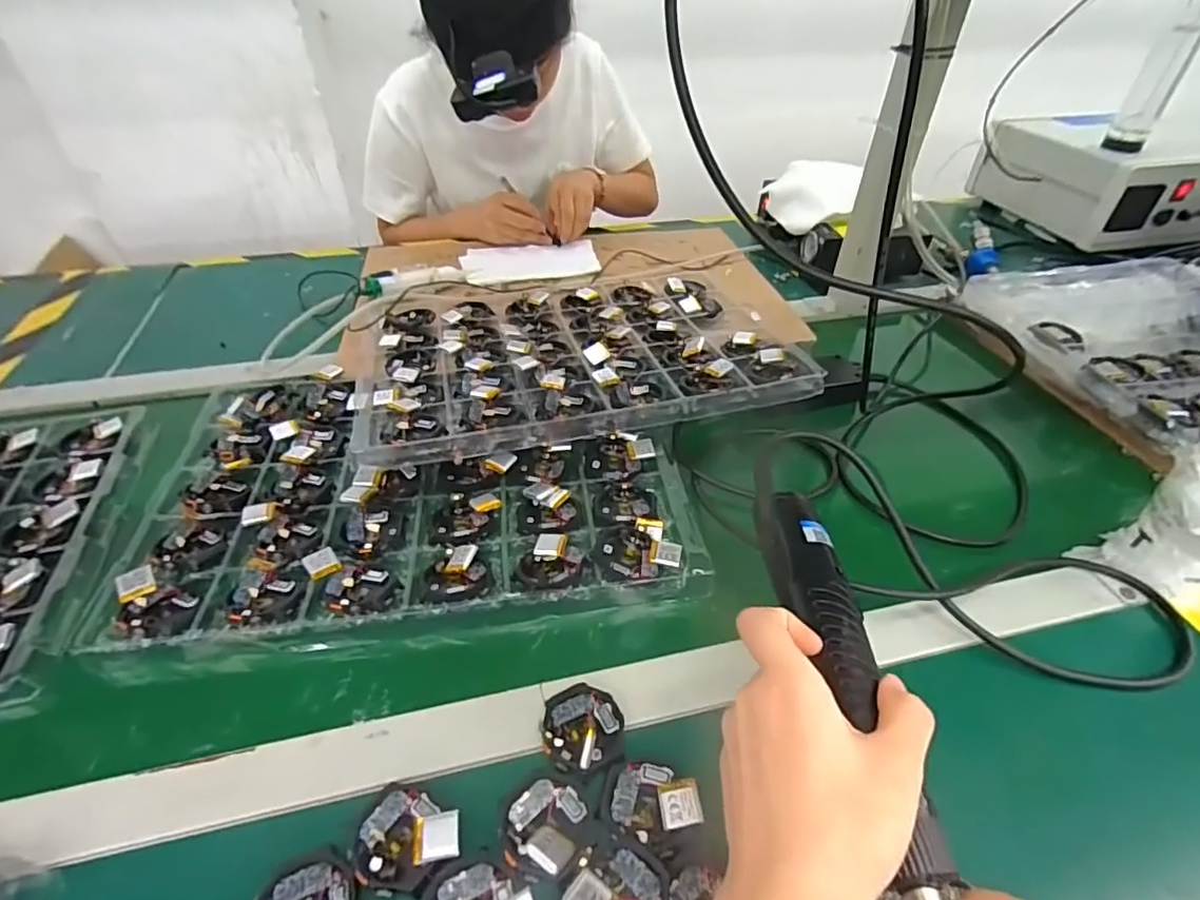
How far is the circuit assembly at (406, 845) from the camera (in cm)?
31.1
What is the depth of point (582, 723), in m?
0.34
